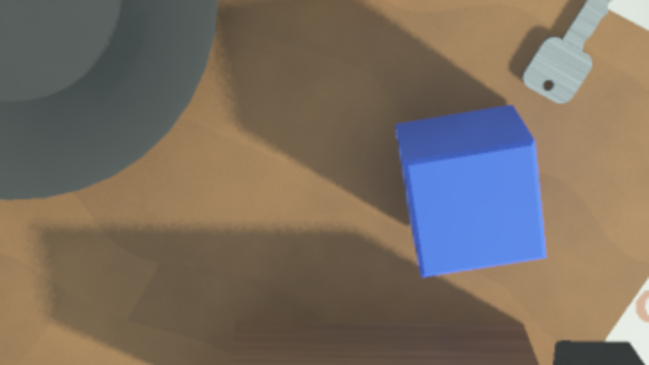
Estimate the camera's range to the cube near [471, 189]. About 31.5 cm.
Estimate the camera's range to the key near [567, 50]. About 33.9 cm.
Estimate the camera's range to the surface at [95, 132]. About 34.0 cm.
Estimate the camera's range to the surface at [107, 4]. About 33.2 cm.
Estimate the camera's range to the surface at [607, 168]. About 35.7 cm.
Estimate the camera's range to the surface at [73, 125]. About 34.1 cm.
